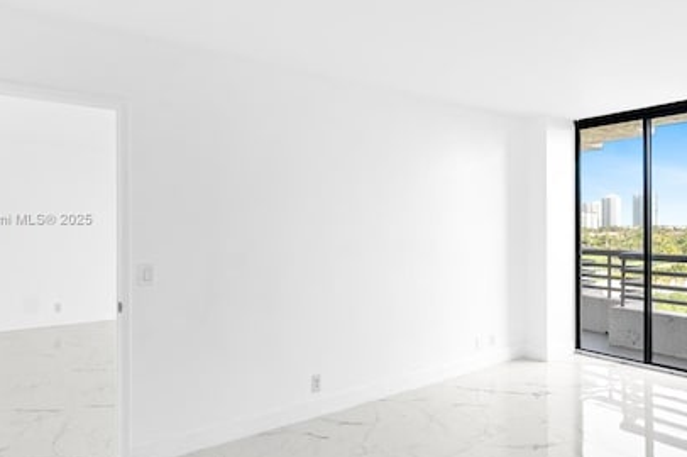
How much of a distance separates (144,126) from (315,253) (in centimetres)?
135

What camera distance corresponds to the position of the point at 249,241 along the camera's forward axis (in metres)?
3.64

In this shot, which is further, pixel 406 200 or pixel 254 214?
pixel 406 200

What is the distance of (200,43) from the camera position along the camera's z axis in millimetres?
3302

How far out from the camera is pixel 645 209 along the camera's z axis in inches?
190

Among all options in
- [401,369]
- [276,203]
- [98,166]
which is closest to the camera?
[276,203]

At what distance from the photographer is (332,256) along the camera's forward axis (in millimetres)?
4020

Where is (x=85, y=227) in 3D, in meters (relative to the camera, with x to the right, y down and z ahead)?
(-3.38, -0.02, 7.93)

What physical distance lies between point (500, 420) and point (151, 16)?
126 inches

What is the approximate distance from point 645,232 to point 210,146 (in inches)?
153

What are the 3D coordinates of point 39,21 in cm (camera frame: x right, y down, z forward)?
(-148, -103, 297)

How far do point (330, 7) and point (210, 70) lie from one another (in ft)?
3.48

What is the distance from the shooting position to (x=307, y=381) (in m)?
3.89

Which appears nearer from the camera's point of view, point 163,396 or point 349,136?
point 163,396

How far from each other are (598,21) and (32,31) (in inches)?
111

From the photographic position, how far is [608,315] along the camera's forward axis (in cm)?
554

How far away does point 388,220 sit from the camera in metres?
4.33

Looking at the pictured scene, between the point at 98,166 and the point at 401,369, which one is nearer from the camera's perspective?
the point at 401,369

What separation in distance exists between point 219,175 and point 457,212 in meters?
2.20

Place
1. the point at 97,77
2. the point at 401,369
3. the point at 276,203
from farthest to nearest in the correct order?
the point at 401,369 → the point at 276,203 → the point at 97,77

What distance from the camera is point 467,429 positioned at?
3.59m

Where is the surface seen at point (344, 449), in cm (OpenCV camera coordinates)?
(2, 131, 336)

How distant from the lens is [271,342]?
3740 millimetres
